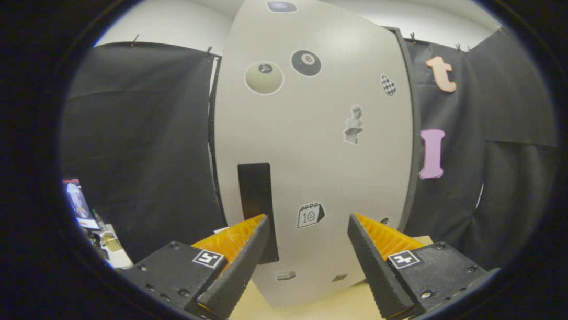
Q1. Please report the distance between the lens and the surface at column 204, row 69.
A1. Roughly 88.5cm

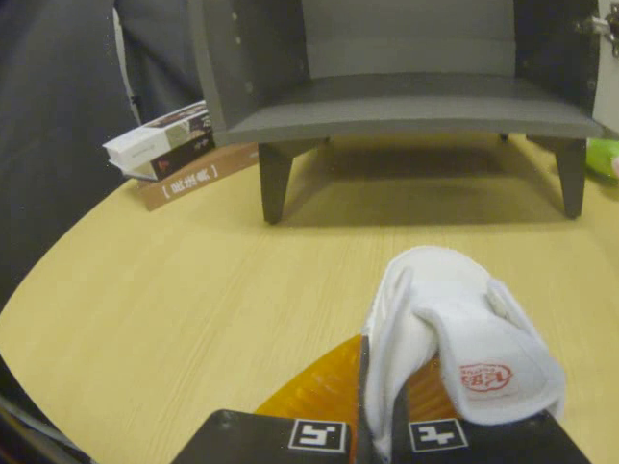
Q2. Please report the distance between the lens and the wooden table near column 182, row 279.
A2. Roughly 30.0cm

